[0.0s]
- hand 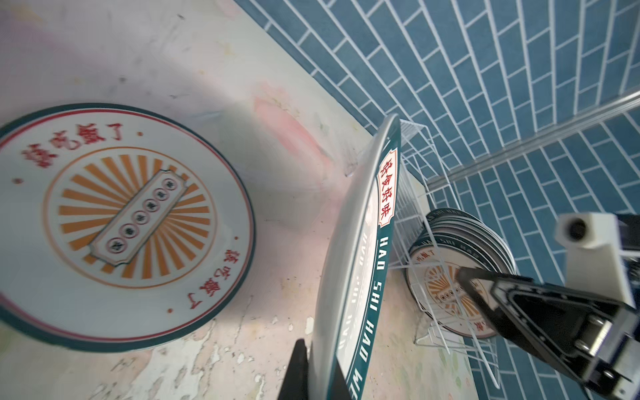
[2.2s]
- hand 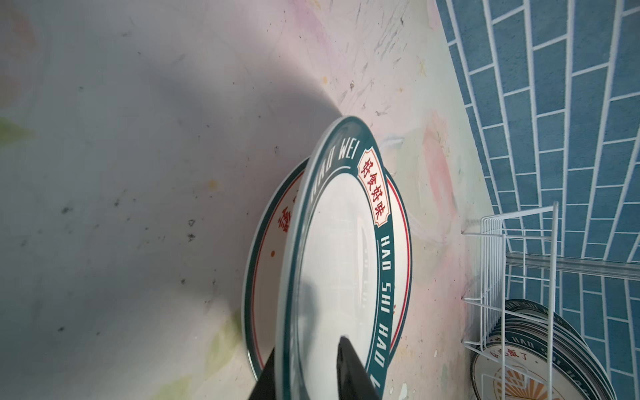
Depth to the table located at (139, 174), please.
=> roughly 9.4 cm
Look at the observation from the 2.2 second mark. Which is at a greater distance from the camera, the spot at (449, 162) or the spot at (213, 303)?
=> the spot at (449, 162)
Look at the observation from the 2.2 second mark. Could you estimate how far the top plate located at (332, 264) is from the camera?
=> roughly 14.5 cm
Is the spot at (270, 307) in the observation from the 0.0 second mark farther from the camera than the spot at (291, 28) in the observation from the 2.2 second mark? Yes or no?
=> yes
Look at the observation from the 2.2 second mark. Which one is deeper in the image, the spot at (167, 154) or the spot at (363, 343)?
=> the spot at (363, 343)
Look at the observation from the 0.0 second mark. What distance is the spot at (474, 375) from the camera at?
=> roughly 67.4 cm
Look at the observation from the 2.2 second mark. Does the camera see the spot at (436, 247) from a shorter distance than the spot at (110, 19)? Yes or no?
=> no
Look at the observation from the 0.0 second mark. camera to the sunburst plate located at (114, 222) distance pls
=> roughly 17.3 cm
